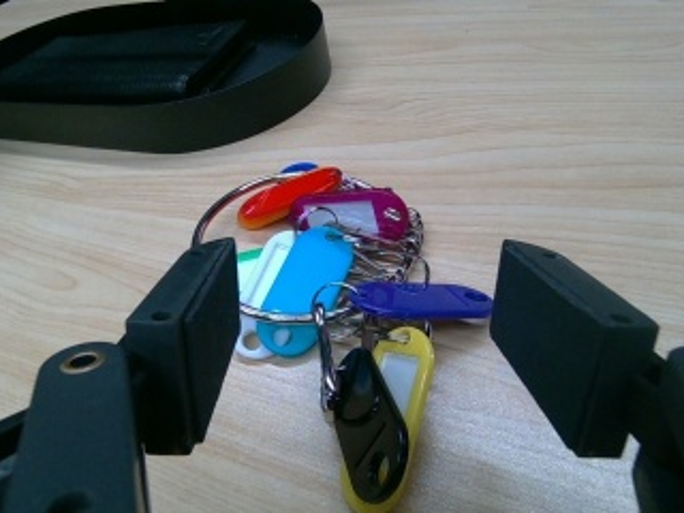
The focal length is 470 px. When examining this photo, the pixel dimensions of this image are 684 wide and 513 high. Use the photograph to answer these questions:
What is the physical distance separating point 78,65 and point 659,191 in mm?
361

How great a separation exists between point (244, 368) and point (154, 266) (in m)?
0.071

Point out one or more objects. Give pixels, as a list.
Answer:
- keys [336,278]

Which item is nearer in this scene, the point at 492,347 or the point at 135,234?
the point at 492,347

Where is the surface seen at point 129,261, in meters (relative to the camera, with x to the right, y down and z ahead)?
(-0.092, 0.002, 0.199)

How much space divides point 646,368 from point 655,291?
3.84 inches

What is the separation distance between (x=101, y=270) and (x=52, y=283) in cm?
2.2

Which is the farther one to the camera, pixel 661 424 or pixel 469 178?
pixel 469 178

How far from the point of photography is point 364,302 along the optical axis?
5.39 inches

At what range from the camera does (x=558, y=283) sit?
0.081 meters

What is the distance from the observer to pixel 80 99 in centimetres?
29.9

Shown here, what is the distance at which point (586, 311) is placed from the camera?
7.2 cm

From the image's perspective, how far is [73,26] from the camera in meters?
0.393

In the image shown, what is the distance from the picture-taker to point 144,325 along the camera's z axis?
0.067 meters

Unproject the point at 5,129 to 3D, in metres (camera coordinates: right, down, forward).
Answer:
(-0.223, -0.084, 0.298)

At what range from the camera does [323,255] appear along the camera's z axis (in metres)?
0.160

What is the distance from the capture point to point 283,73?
0.247 m

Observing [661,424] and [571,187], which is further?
[571,187]
